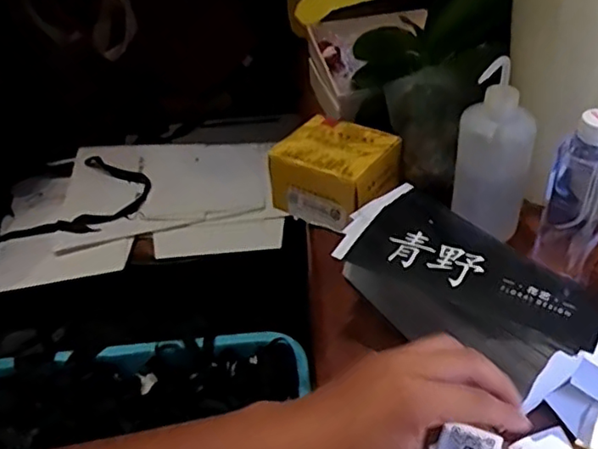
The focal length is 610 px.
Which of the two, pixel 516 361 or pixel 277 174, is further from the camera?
pixel 277 174

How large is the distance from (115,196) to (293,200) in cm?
53.5

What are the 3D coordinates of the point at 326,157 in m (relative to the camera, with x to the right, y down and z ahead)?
(0.030, -0.072, 0.647)

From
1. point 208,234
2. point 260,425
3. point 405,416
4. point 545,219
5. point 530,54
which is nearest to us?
point 405,416

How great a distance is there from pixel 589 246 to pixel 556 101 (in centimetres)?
16.5

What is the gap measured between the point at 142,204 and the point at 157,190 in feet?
0.17

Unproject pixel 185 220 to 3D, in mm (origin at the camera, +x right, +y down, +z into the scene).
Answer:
(-191, -8, 1064)

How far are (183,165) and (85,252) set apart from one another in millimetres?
242

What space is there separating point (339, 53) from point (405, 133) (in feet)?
0.88

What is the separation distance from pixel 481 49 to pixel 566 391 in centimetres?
35.9

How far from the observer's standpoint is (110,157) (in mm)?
1182

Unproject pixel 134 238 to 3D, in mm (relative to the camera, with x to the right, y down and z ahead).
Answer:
(-267, 21, 1038)

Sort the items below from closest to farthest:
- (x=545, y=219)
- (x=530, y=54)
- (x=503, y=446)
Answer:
(x=503, y=446), (x=545, y=219), (x=530, y=54)

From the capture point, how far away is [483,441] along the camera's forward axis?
1.492ft

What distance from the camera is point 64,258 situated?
1.03 meters

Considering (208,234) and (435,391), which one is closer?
(435,391)

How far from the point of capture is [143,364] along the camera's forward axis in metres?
1.03

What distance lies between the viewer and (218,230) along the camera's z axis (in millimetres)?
1049

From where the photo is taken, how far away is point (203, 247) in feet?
3.38

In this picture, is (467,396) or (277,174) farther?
(277,174)

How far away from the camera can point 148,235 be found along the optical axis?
3.430 feet

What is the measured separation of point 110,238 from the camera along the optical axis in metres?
1.04

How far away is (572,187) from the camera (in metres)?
0.50
